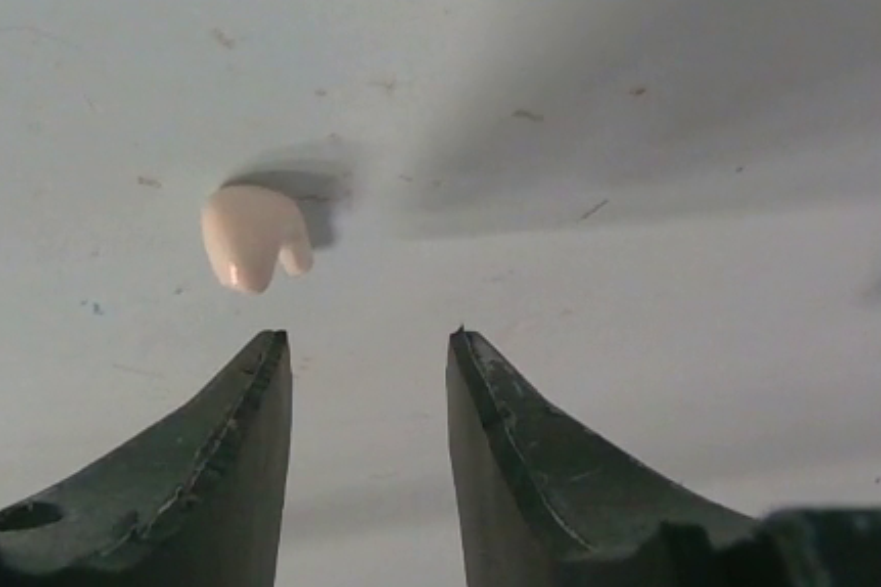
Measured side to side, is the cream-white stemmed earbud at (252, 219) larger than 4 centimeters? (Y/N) N
